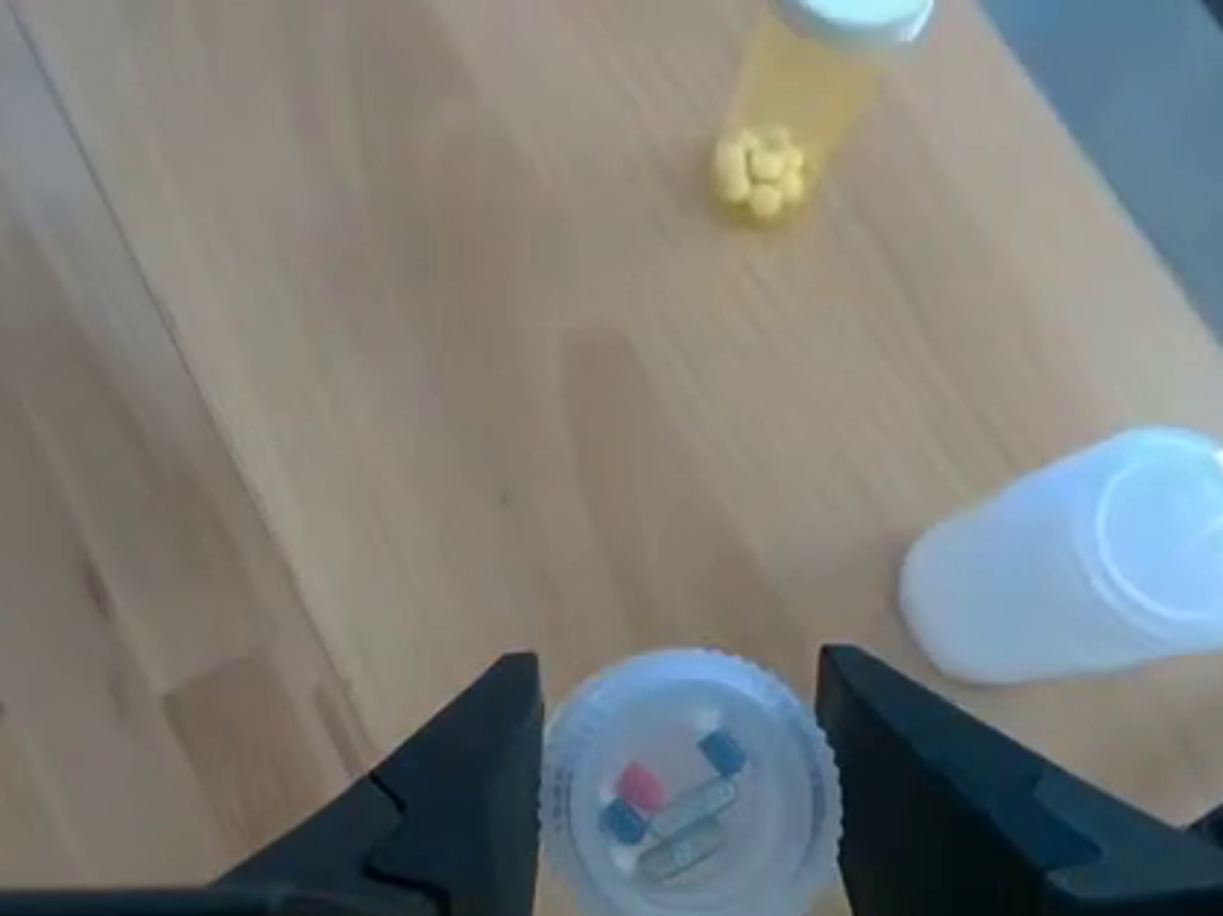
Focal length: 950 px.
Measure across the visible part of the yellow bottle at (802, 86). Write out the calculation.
Actual size ≈ 2.3 cm
Edge pixels: (748, 50), (852, 120)
Size in the image = √((852 - 748)² + (120 - 50)²) = 125 px
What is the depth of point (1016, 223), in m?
0.208
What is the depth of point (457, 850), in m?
0.065
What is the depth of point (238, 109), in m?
0.200
